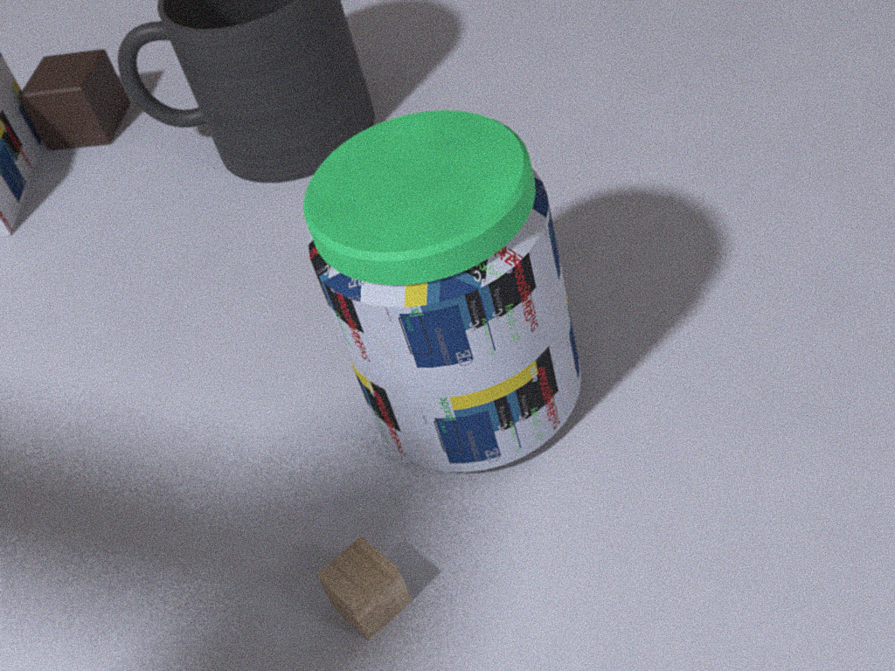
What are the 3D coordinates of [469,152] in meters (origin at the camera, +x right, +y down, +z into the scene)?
(0.008, -0.065, 0.411)

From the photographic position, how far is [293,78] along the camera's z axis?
58.5 cm

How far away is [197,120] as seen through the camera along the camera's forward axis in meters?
0.64

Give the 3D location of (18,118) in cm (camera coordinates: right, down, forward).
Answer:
(-25.0, -12.7, 67.8)

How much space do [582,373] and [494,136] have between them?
120 mm

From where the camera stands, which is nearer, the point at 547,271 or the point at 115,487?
the point at 547,271

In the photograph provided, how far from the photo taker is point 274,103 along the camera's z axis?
59.1 centimetres

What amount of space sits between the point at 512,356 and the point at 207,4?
1.059 feet

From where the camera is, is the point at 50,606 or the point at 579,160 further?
the point at 579,160

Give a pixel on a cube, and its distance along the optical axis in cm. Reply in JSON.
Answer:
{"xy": [75, 100], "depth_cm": 66.6}

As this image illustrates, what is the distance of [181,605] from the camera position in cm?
44.7

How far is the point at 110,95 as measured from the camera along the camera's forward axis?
0.69 meters

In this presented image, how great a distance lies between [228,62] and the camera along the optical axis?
22.58 inches

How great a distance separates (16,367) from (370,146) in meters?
0.24

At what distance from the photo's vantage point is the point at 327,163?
0.42 metres

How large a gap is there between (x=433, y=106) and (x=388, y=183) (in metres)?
0.25

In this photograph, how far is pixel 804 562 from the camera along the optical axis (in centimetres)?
40.5

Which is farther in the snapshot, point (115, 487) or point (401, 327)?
point (115, 487)

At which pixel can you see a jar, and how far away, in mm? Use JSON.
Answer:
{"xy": [446, 287], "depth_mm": 390}
